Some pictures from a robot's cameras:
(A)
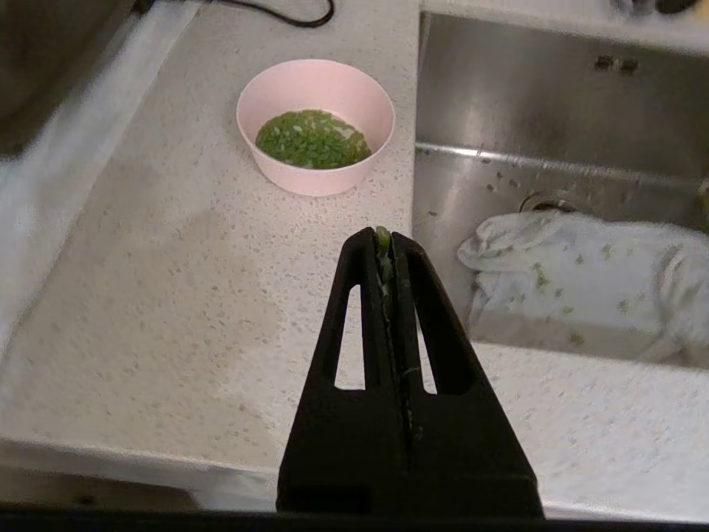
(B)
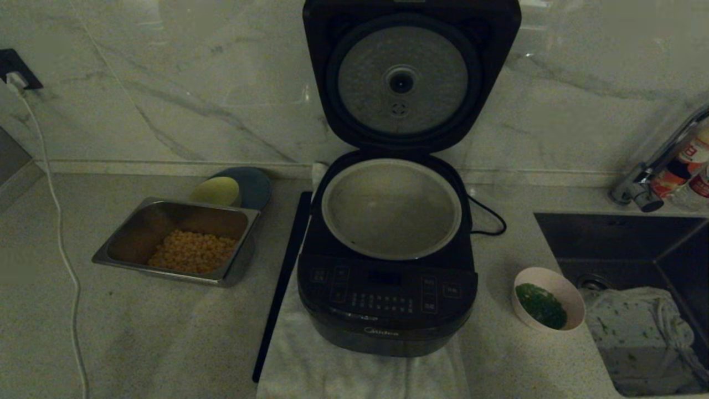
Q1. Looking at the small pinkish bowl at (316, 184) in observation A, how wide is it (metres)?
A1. 0.116 metres

